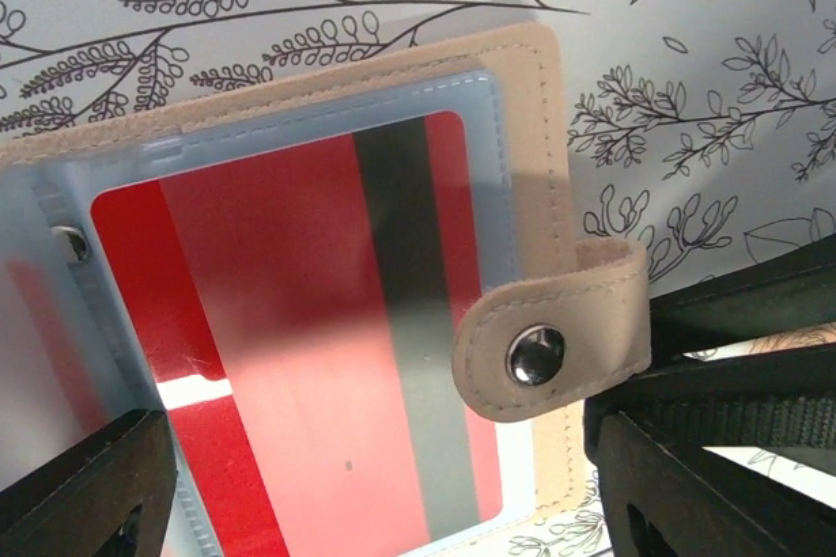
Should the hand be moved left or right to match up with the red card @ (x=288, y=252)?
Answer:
left
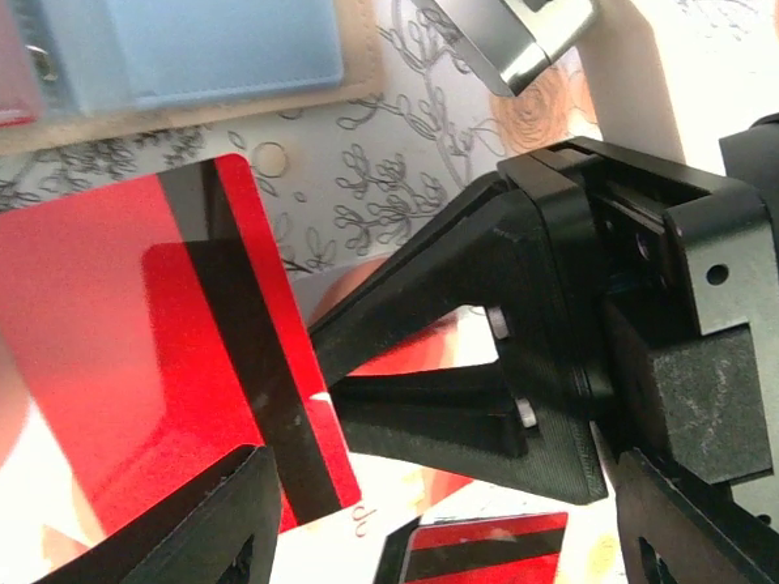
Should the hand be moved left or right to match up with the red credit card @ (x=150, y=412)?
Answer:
left
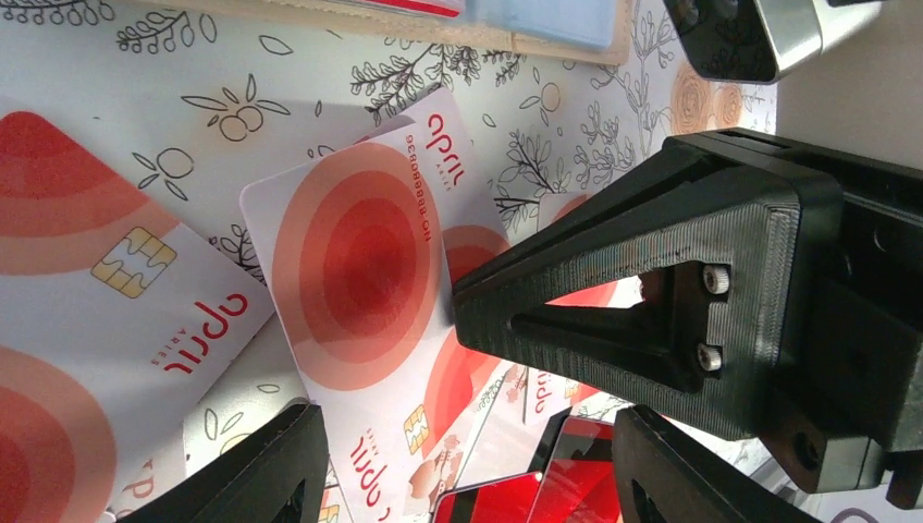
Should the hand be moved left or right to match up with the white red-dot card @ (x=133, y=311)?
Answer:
left
